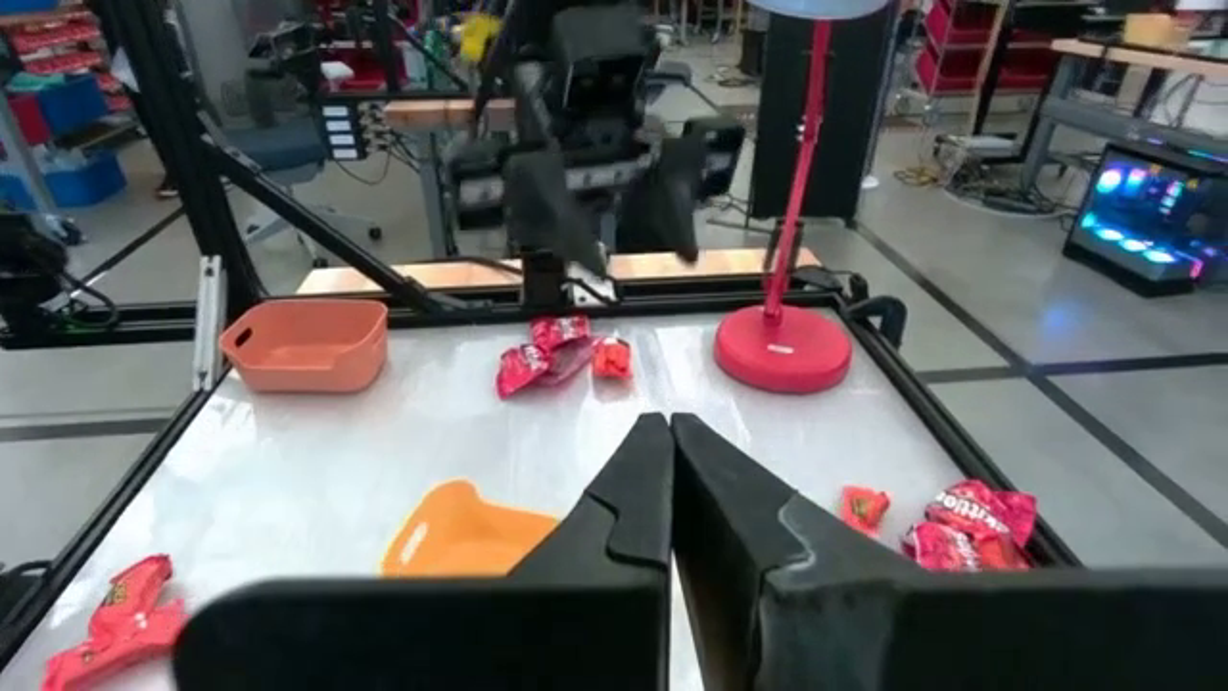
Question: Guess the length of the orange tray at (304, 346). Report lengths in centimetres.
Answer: Maybe 16.6 centimetres.

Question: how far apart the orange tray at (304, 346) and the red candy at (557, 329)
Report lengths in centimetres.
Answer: Looks like 28.5 centimetres.

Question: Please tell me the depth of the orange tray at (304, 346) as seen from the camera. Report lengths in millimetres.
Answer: 700 millimetres or so.

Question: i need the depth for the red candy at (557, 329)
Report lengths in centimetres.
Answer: Depth: 73.2 centimetres.

